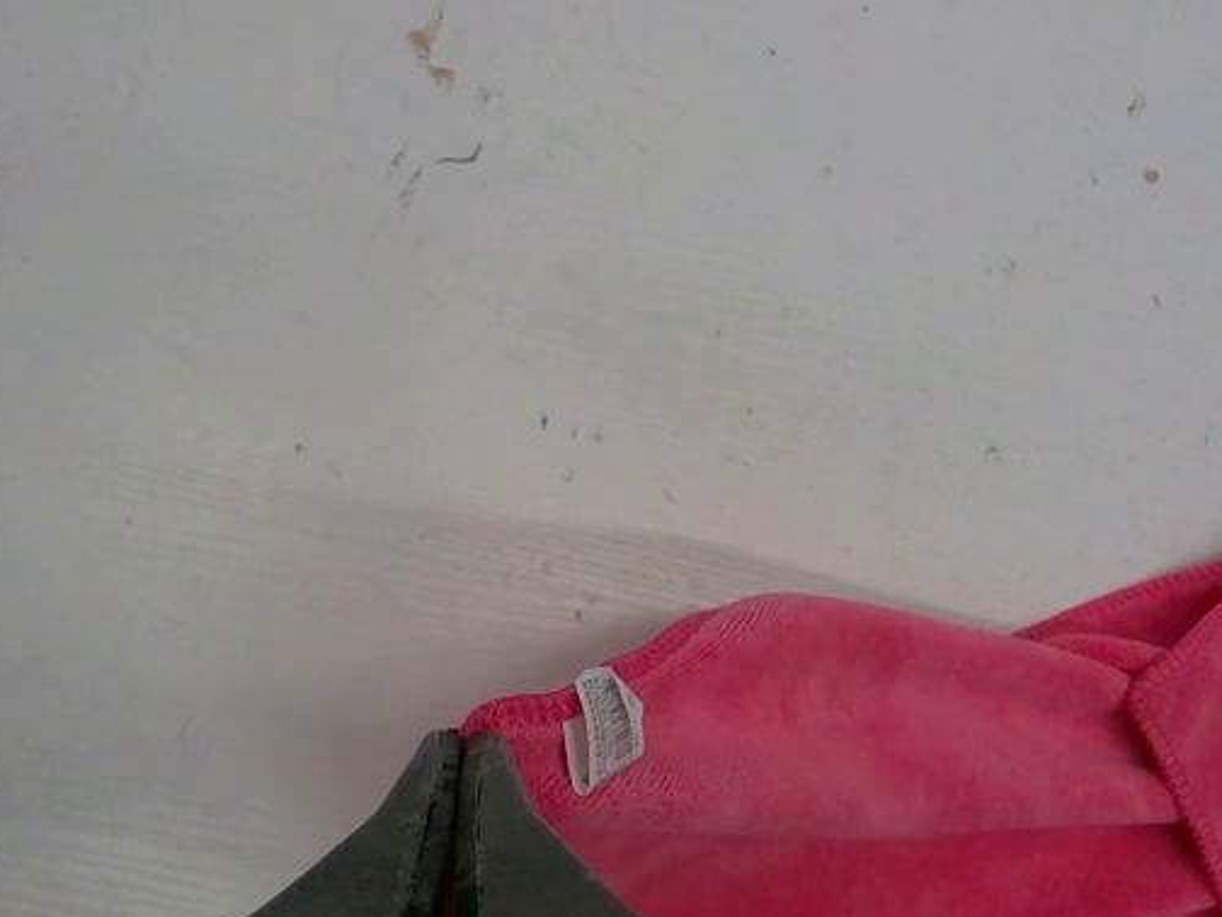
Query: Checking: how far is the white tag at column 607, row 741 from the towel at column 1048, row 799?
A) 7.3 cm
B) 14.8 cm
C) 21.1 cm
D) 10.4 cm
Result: B
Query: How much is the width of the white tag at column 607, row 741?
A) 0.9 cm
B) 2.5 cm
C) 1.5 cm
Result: B
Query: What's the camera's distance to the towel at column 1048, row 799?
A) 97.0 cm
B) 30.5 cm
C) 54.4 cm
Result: B
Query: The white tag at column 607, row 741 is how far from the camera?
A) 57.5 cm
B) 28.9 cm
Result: B
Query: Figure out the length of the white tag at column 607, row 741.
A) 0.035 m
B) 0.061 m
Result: A
